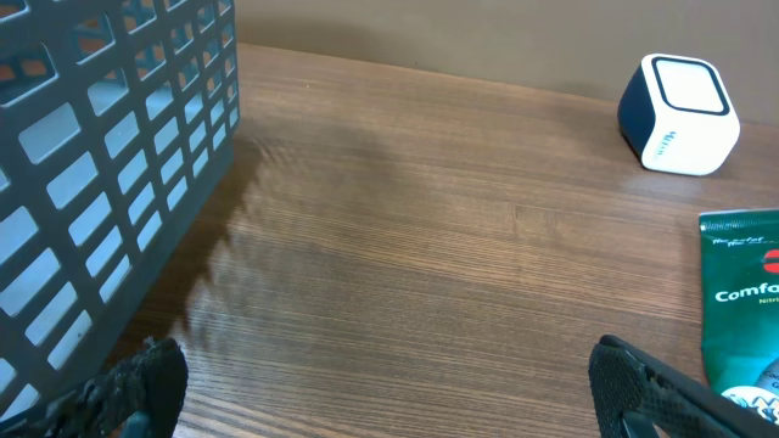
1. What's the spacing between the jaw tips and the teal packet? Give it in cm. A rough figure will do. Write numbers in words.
twenty-nine centimetres
